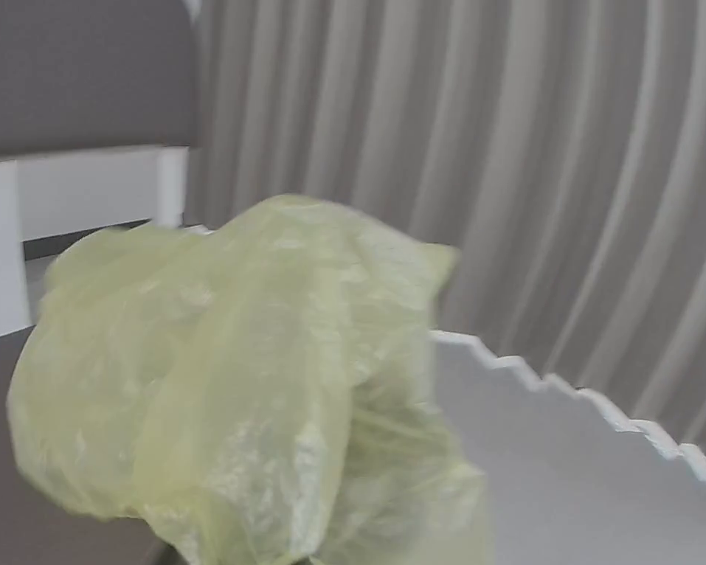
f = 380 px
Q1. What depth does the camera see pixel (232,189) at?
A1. Seen from the camera, pixel (232,189) lies at a depth of 1.77 m.

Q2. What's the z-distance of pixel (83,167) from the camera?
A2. Along the camera's viewing axis, pixel (83,167) is 1.29 m out.

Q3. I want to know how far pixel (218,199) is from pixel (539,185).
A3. The vector from pixel (218,199) to pixel (539,185) has a length of 1.41 m.

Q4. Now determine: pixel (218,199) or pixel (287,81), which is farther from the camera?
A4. Between pixel (218,199) and pixel (287,81), the object deeper in the scene is pixel (218,199).

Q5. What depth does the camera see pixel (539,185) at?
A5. Along the camera's viewing axis, pixel (539,185) is 1.23 m out.

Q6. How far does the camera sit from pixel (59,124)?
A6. The distance from the camera to pixel (59,124) comes out to 0.25 m.

